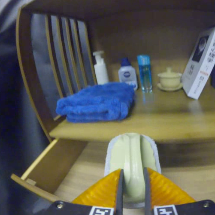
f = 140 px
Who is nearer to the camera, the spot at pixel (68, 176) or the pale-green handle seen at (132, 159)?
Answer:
the pale-green handle seen at (132, 159)
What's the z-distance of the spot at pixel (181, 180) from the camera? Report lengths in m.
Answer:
about 0.217 m
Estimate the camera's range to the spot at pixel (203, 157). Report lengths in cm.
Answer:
about 25.2 cm
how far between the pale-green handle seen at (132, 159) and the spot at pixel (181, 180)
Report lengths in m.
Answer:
about 0.180 m
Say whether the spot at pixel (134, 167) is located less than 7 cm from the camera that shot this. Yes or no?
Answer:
no
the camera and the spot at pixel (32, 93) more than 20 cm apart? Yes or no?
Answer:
yes
